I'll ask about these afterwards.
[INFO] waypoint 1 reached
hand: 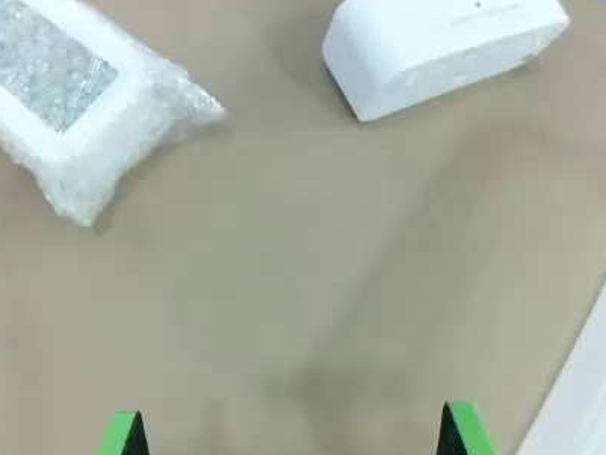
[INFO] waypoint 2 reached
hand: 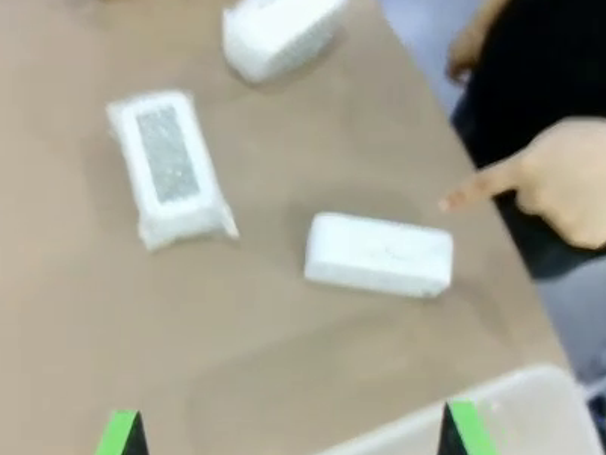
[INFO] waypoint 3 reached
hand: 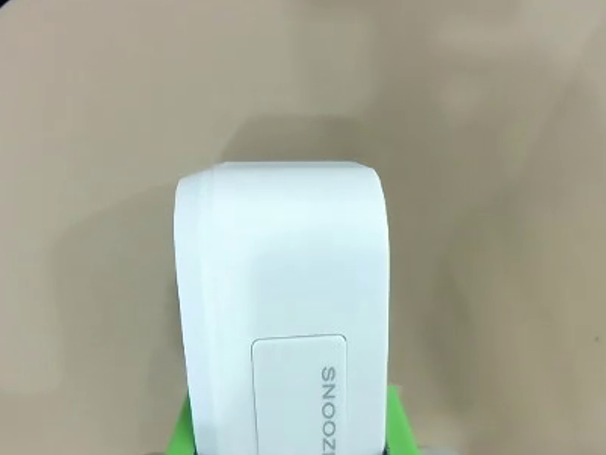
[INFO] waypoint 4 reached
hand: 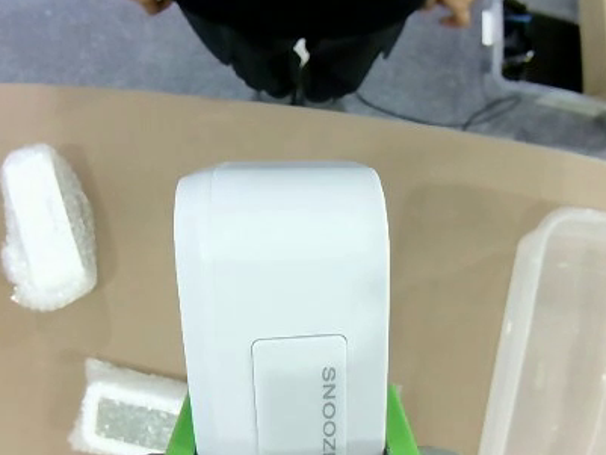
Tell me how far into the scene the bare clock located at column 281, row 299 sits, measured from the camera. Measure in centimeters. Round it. 11 centimeters
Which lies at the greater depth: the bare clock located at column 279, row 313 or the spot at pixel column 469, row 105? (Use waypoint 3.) The spot at pixel column 469, row 105
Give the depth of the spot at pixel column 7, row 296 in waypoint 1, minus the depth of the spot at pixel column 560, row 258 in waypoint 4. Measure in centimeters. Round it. -28 centimeters
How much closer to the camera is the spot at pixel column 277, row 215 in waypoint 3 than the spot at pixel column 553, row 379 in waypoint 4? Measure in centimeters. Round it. 43 centimeters
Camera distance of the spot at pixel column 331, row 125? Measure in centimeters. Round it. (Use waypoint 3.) 19 centimeters
